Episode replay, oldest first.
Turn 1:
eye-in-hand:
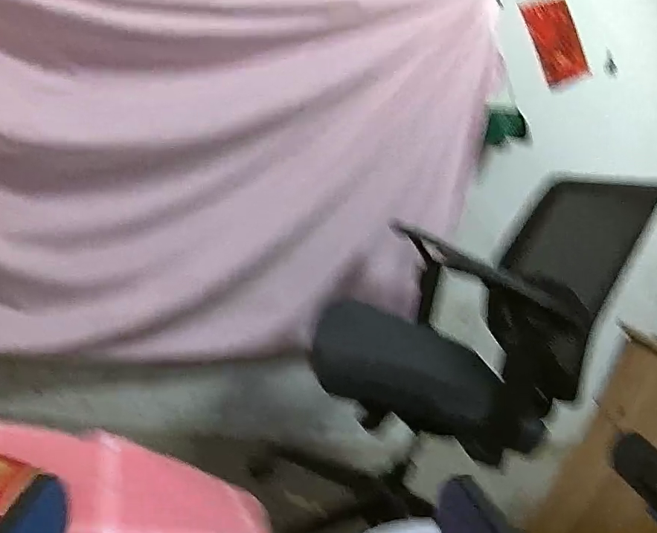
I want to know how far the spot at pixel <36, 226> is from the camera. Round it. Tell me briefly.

Approximately 0.80 m.

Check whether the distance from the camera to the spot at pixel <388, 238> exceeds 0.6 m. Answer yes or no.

yes

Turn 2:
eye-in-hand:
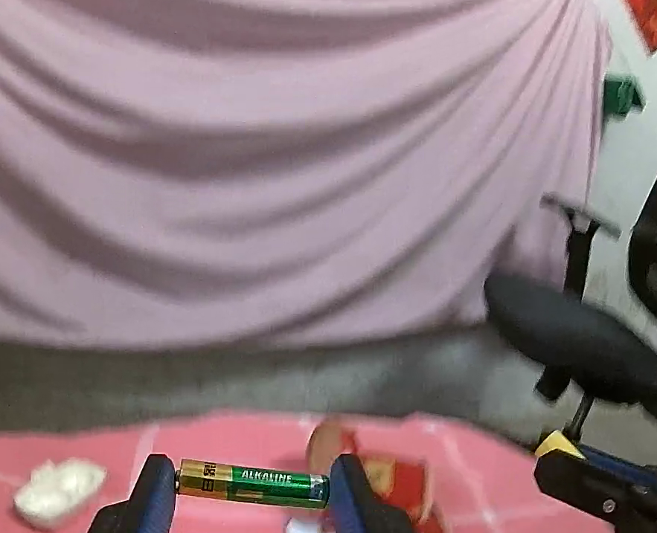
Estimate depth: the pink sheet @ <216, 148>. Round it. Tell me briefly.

0.87 m, roughly.

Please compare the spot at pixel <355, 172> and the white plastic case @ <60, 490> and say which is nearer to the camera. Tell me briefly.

Going with the white plastic case @ <60, 490>.

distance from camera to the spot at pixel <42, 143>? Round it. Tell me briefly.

Close to 0.75 m.

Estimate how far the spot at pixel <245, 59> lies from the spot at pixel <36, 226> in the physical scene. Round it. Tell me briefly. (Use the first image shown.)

0.58 m

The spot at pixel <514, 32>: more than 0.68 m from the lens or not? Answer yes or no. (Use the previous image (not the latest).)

yes

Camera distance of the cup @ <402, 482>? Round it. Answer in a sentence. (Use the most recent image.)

I'd estimate 0.21 m.

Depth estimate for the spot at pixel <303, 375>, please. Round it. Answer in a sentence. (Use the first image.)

Its depth is about 1.24 m.

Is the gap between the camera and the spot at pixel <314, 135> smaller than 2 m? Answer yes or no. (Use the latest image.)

yes

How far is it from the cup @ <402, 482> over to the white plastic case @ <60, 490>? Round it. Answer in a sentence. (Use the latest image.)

They're about 0.16 m apart.

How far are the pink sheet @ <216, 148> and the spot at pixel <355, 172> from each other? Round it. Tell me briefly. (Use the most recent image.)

roughly 0.30 m

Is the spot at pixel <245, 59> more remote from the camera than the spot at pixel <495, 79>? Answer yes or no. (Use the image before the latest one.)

no

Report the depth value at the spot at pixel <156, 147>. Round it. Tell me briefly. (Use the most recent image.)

0.83 m.

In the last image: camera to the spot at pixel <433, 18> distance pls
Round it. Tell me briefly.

Maybe 0.95 m.

